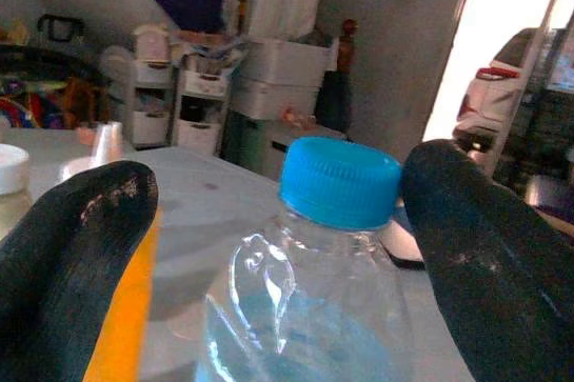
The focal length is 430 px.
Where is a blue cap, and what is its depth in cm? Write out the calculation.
Pixel: (339, 184)
Edge pixels: (281, 168), (395, 200)
Span in the image = √((395 − 281)² + (200 − 168)²) = 118 px
Actual span ≈ 2.8 cm
Depth = focal length × actual span ÷ span in the image = 430 × 2.8 ÷ 118 = 10.2 cm
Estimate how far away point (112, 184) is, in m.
0.082
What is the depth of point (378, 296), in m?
0.106
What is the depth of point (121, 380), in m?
0.209
